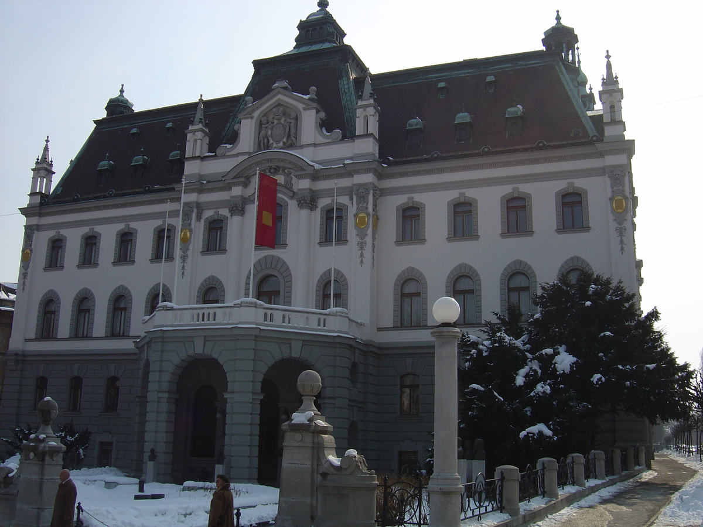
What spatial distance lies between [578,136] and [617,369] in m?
12.6

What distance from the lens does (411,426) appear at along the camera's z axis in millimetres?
33344

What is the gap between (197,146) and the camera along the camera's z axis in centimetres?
3953

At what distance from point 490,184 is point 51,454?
2375 centimetres

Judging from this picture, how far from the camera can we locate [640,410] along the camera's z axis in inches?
1070

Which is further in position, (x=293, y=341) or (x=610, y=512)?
(x=293, y=341)

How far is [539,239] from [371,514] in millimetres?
21402

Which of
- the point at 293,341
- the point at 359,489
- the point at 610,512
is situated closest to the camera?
the point at 359,489

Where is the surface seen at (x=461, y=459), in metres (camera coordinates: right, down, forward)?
(2.86, 5.12, 19.05)

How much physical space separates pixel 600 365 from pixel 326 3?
3031 centimetres

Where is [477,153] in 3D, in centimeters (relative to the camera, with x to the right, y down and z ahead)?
(604, -528, 3516)

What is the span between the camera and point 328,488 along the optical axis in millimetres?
15172

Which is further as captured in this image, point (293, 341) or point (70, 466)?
point (70, 466)

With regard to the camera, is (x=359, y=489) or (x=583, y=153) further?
(x=583, y=153)

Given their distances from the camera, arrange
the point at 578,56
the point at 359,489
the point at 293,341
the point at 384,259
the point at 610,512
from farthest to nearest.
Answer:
the point at 578,56
the point at 384,259
the point at 293,341
the point at 610,512
the point at 359,489

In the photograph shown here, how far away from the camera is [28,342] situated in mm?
42031

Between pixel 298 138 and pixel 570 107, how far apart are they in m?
13.6

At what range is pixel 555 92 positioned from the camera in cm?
3672

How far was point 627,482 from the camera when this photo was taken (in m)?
26.8

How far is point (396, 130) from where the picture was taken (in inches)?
1517

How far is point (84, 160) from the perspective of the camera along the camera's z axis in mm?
46531

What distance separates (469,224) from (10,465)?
2288 centimetres

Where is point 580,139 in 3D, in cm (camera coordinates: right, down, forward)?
(1060, -573, 3381)
